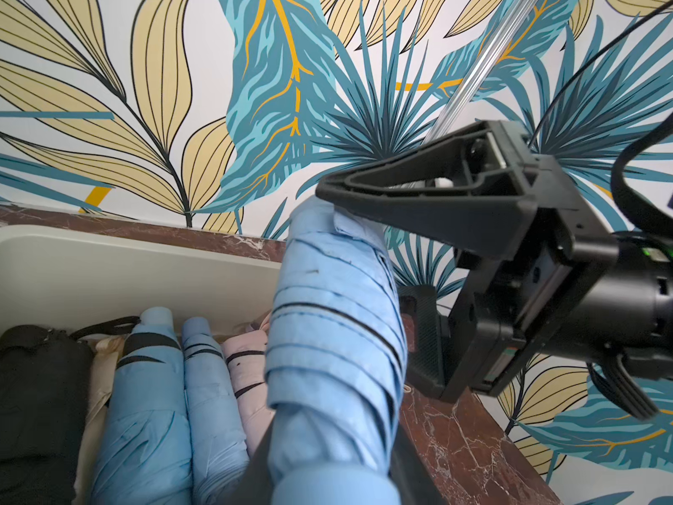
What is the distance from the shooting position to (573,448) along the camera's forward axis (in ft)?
1.835

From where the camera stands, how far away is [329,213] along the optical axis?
0.121 metres

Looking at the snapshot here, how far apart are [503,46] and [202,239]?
0.823 metres

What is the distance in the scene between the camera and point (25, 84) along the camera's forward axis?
340 millimetres

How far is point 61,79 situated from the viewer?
355mm

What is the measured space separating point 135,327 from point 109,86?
33.7 centimetres

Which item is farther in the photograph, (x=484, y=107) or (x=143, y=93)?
(x=484, y=107)

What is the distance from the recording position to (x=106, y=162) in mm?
432

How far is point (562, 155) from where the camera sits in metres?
0.604

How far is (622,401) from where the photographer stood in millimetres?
123

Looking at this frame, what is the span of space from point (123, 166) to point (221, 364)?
37.4cm

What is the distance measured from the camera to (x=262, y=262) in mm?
324

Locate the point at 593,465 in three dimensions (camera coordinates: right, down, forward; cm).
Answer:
(48.2, 37.4, 53.8)

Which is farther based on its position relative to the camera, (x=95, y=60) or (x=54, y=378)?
(x=95, y=60)

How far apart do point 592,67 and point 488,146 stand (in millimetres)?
727

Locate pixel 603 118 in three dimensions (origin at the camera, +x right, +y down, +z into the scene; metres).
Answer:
(0.527, -0.247, 0.564)

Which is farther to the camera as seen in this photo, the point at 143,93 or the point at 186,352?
the point at 143,93
